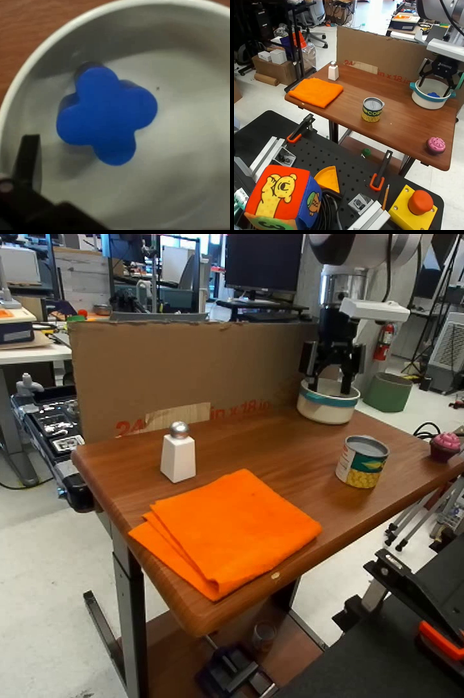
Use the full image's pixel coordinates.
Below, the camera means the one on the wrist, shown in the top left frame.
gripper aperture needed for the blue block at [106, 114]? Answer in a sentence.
The width of the blue block at [106, 114] is 3.6 cm.

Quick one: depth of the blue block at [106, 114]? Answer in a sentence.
The camera sees the blue block at [106, 114] at a depth of 17.4 cm.

